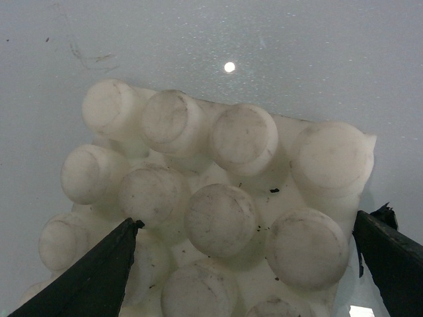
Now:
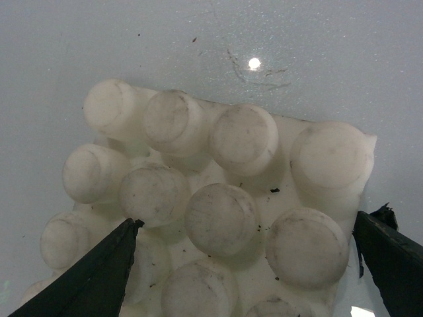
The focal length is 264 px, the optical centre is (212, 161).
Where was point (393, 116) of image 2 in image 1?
[190, 81]
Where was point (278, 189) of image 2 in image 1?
moved
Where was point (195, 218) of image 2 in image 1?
moved
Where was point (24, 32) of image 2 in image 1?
out of view
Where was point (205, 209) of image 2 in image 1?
moved
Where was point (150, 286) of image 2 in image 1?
moved
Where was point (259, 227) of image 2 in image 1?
moved
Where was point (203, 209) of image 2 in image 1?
moved
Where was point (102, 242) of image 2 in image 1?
on the gripper
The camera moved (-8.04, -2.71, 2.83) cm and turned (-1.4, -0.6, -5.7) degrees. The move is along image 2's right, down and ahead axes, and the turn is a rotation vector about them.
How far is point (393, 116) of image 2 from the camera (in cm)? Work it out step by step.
Match in image 1: (190, 81)
Lens distortion: small
With the camera's turn undone = (190, 81) rotated by (1.4, 0.6, 5.7) degrees = (201, 72)
Disparity in x = 201 - 393 = -192 px
Pixels from centre = 201 - 212 = -11 px
Depth = (focal length * move right - pixels from centre * move ahead) / disparity = (264 * (-8.04) - (-11) * 2.83) / (-192) = (-2122.56 - (-31.13)) / (-192) = -2091.43 / (-192) = 10.9 cm
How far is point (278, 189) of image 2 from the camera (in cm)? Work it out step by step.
Match in image 1: it moved, so can't triangulate
Depth ~ 10.1 cm
